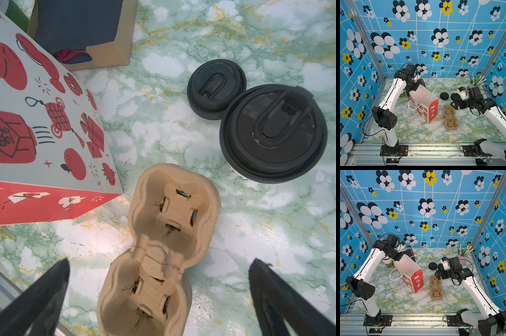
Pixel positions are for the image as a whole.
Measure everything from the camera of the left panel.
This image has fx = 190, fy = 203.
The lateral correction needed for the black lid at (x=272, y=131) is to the right.
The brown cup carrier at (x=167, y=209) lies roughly 6.7 inches from the fingertips.
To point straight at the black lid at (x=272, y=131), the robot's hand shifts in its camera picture up.
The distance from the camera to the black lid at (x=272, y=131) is 6.4 inches.
